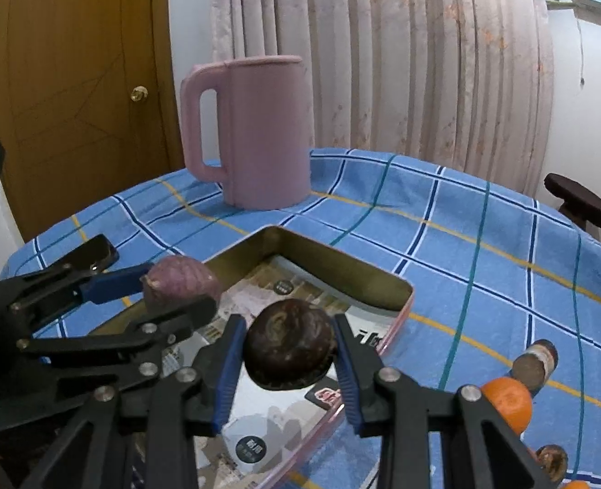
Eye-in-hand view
1. In this picture, how far from the camera is the surface at <509, 124>? Use a full sentence.
From the viewpoint of this photo, the surface at <509, 124> is 1.354 m away.
2. distance camera the surface at <256, 112>
Use a full sentence.
From where the picture was taken, the surface at <256, 112> is about 0.324 m away.
3. Which is at less depth: the surface at <130, 365> or the surface at <389, 302>? Use a full sentence.
Comparing how far the surface at <130, 365> and the surface at <389, 302> are from the camera, the nearer is the surface at <130, 365>.
4. Which is more close to camera, the surface at <323, 124> or the surface at <141, 51>? Use a full sentence.
Depth-wise, of the surface at <323, 124> and the surface at <141, 51>, the nearer is the surface at <141, 51>.
5. The surface at <378, 235>: less than 0.6 m from camera? (yes/no)
Yes
6. Roughly how far is the surface at <141, 51> from the surface at <378, 235> in the actual scene? Use a full sentence.
The 3D distance between the surface at <141, 51> and the surface at <378, 235> comes to 1.001 m.
